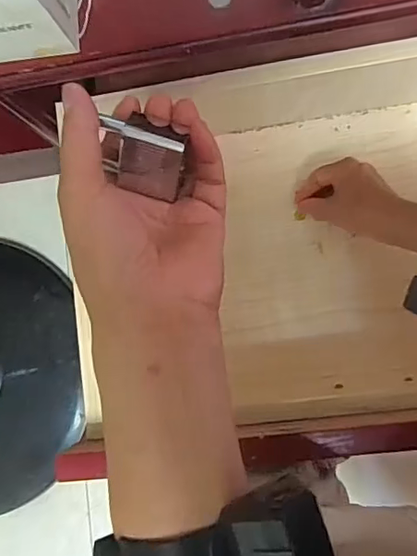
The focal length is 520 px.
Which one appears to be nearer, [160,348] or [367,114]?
[160,348]

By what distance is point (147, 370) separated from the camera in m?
0.212

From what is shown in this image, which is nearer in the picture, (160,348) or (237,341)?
(160,348)

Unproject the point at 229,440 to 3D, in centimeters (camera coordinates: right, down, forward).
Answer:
(0.9, 6.7, 22.1)

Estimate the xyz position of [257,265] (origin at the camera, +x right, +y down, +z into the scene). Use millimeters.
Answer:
(56, -16, 582)

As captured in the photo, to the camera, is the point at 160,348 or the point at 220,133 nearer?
the point at 160,348

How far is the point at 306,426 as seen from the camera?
1.355 feet

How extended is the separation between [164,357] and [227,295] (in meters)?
0.365

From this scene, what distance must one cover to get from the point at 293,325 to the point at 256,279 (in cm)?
6.5

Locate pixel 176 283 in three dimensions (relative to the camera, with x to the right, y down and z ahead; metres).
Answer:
(-0.013, 0.002, 0.219)

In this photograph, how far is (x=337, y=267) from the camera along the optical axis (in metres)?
0.576

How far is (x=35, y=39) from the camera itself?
15.30 inches

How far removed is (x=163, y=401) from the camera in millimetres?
212

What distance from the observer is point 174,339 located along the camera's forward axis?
0.701 feet

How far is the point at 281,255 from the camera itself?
581mm

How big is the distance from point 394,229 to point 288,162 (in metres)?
0.188

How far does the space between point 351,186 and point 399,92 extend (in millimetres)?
169

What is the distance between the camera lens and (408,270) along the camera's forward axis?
1.812 ft

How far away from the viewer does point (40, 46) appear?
397 millimetres

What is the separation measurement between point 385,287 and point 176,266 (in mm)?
396

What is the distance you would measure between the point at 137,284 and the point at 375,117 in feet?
1.513
